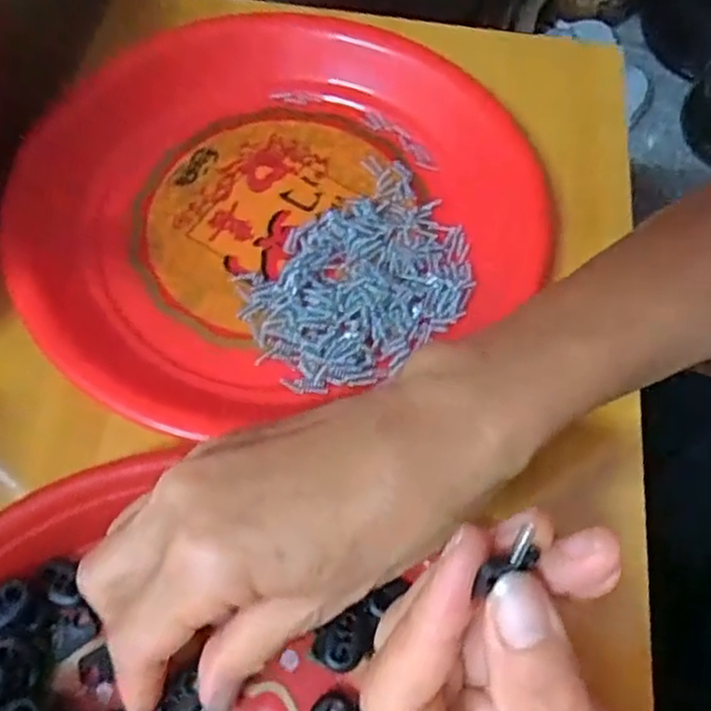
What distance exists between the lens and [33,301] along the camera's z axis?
297mm

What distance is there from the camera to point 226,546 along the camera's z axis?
19.2 centimetres

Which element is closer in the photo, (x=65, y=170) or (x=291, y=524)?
(x=291, y=524)

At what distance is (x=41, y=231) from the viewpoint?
0.32 meters

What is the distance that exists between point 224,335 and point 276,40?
0.17 m

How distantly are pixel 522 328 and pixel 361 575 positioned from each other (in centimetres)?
9.4

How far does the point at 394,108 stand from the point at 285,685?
0.892ft

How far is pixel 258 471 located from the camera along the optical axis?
0.664 feet

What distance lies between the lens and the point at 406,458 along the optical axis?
20.4 centimetres

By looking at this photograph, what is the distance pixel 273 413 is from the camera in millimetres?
294

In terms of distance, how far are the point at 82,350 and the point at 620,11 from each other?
96.6 cm

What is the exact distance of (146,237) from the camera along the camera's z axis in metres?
0.34

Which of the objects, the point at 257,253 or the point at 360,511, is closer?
the point at 360,511

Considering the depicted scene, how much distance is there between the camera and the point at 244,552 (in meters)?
0.19

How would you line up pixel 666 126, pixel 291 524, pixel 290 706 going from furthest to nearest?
1. pixel 666 126
2. pixel 290 706
3. pixel 291 524

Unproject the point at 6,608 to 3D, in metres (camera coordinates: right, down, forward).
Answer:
(-0.120, 0.087, 0.248)

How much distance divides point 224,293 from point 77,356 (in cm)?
6.8

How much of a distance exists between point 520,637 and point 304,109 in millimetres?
293

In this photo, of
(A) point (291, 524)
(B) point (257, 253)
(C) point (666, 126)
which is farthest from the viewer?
(C) point (666, 126)

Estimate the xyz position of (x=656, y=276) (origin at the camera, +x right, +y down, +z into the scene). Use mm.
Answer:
(102, -27, 248)

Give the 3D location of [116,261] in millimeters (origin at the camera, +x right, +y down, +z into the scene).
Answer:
(-106, -42, 326)

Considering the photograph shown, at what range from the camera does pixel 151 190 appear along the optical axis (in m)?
0.35
